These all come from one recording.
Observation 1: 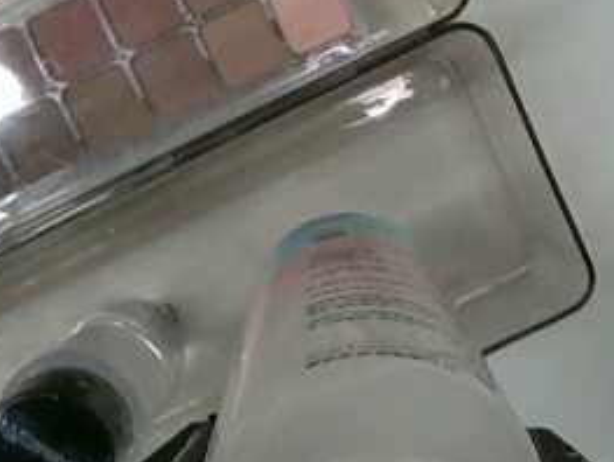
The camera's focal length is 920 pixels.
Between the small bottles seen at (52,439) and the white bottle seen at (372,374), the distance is 4 in.
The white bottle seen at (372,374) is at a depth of 4 in.
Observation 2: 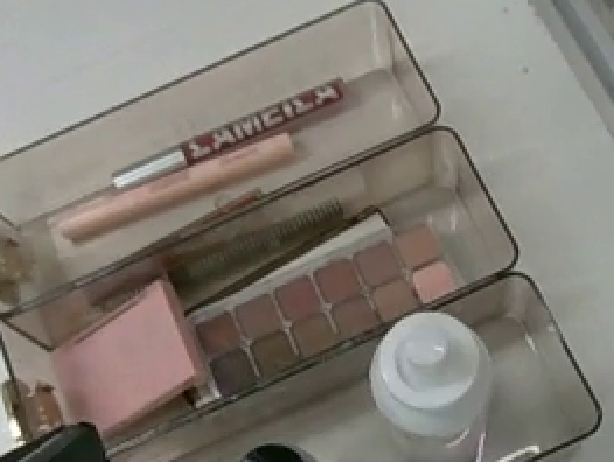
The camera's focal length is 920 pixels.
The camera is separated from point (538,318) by 17 in.
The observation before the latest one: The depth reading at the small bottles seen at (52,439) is 8 in.
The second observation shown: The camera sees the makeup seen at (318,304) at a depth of 17 in.
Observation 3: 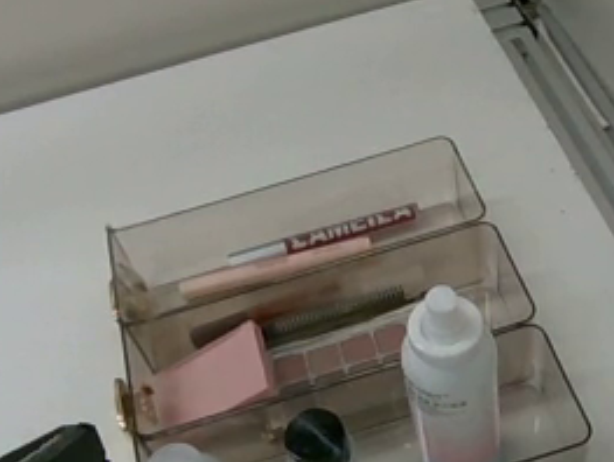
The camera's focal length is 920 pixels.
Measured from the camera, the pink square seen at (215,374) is 21 in away.
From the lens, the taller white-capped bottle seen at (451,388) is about 16 in away.
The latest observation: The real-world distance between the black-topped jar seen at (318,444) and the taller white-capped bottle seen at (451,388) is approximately 3 in.
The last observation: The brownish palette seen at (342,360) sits 21 in from the camera.
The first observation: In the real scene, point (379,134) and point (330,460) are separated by 8 in, point to point.
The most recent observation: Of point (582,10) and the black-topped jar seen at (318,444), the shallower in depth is the black-topped jar seen at (318,444).
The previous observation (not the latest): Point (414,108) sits 19 in from the camera.
